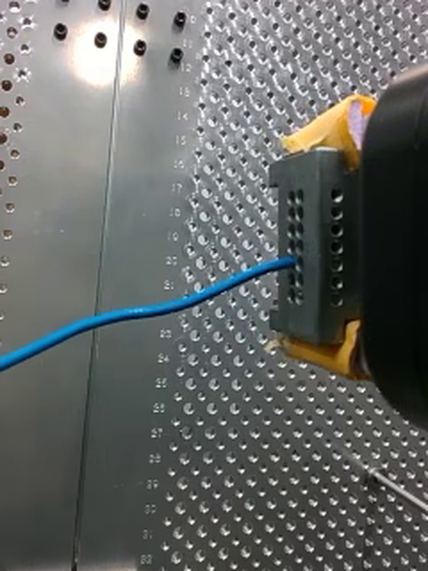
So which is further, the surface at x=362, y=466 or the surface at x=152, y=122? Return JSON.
{"estimate": "surface at x=362, y=466"}
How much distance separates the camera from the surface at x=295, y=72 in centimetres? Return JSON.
{"estimate_cm": 46.2}
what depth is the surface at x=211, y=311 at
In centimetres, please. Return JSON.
{"estimate_cm": 45.0}
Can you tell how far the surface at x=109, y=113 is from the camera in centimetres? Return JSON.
{"estimate_cm": 41.9}
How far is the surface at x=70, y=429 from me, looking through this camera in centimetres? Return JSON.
{"estimate_cm": 42.3}
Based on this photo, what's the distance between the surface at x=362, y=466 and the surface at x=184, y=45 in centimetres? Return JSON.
{"estimate_cm": 40.1}
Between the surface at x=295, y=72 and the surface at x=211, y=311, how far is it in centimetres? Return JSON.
{"estimate_cm": 22.2}
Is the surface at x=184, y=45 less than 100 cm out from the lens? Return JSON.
{"estimate": true}
